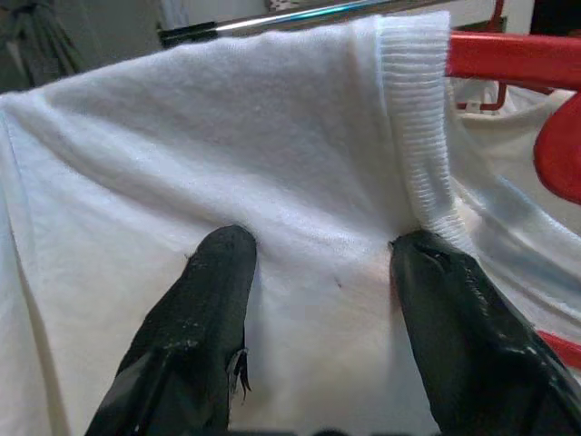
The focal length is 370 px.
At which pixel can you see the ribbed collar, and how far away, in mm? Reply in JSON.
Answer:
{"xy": [414, 136], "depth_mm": 78}

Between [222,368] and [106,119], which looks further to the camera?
[106,119]

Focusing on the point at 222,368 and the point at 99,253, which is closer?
the point at 222,368

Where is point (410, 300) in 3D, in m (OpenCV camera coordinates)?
(0.029, 0.020, 0.090)

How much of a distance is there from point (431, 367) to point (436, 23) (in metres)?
0.067

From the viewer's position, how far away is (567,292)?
10.6 centimetres

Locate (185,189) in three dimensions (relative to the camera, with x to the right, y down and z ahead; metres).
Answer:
(-0.030, -0.009, 0.103)

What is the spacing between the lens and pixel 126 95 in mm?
96

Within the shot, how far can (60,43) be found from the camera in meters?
0.878

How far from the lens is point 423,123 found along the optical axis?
75 mm

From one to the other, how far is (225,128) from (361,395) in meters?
0.084

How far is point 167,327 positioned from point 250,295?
39mm

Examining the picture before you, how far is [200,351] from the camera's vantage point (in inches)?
2.47

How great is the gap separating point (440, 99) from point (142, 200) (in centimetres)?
8.6

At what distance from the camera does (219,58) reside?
0.264 feet

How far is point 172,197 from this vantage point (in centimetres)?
10.5

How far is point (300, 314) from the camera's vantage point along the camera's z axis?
0.108 meters
